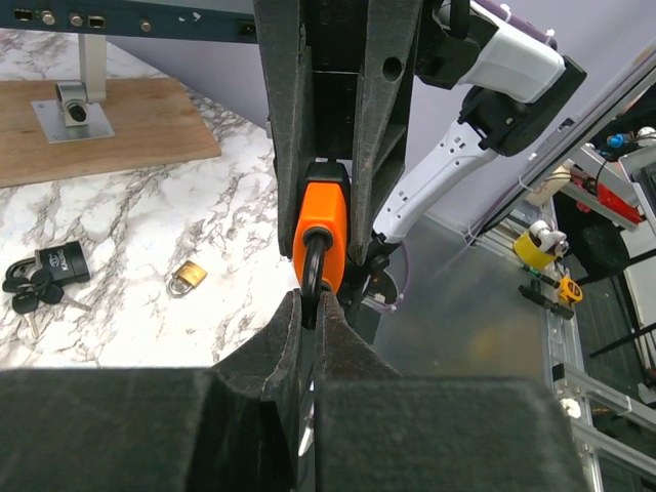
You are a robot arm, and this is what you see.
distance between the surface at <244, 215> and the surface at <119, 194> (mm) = 203
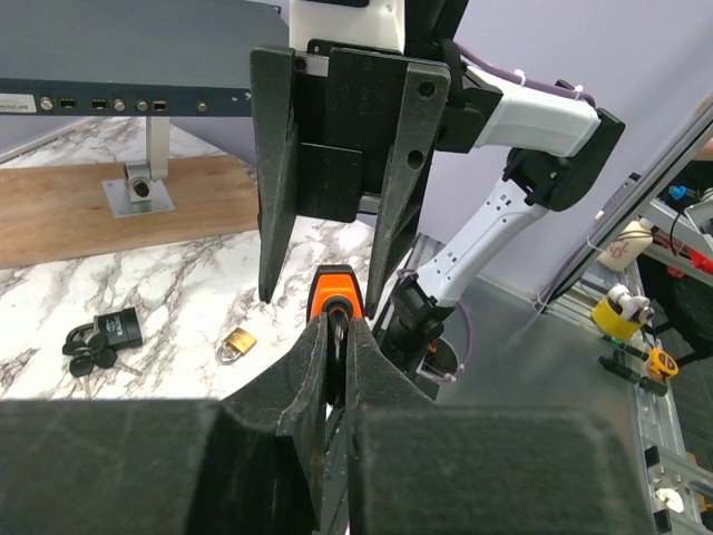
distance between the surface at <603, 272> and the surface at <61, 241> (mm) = 1158
